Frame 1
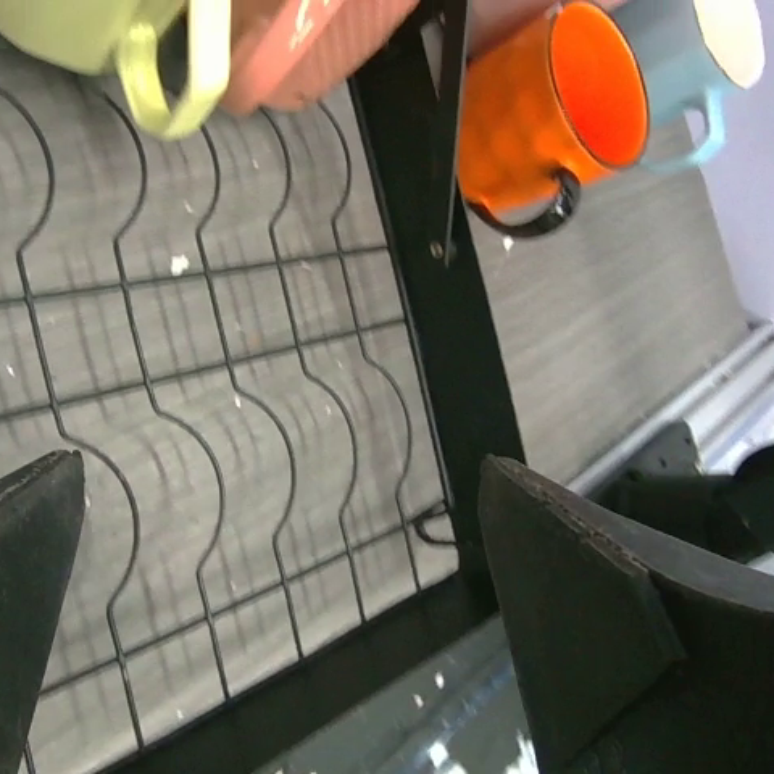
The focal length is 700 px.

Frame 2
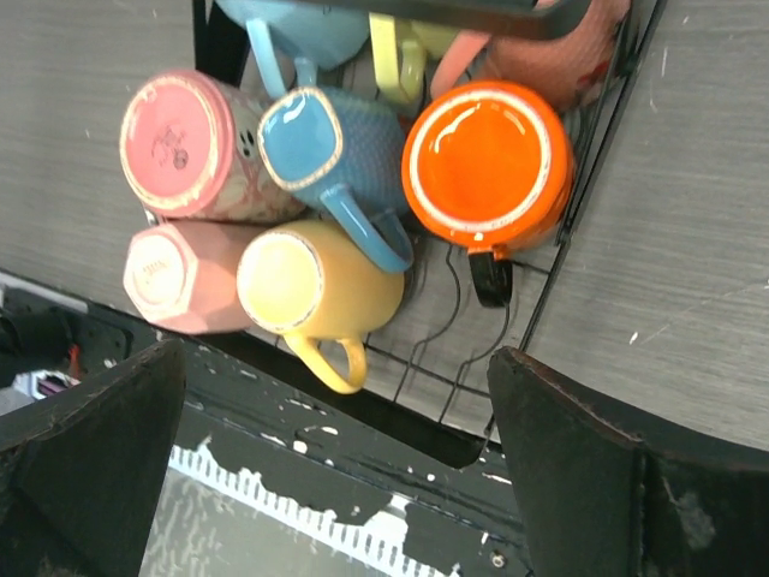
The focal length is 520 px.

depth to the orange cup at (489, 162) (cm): 25.6
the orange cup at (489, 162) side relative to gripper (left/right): right
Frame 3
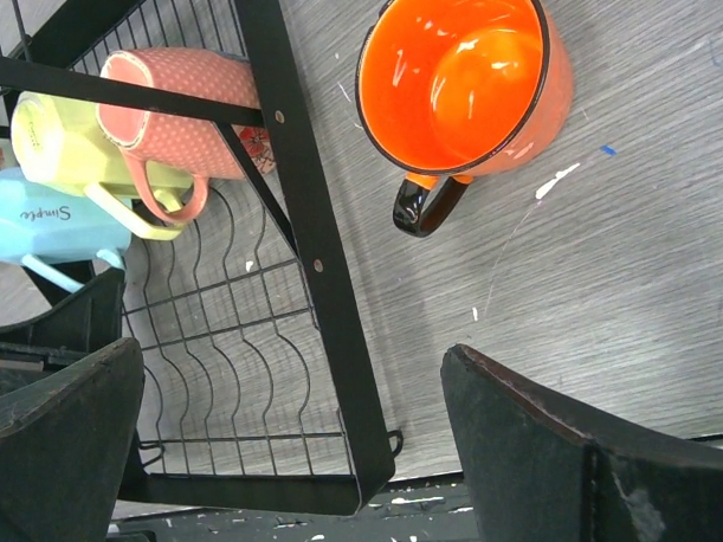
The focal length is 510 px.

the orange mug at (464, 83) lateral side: right
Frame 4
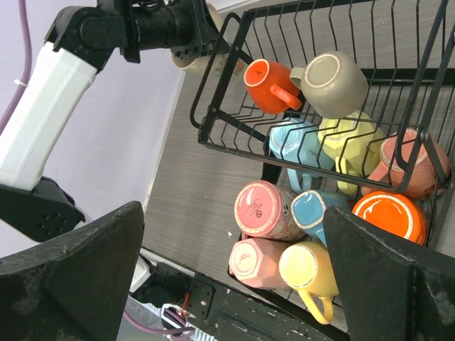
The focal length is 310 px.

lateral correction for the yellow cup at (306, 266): right
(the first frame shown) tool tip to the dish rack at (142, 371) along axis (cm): 10.4
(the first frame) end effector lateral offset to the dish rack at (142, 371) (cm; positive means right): -5.7
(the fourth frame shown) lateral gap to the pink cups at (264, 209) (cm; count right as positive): 4.1
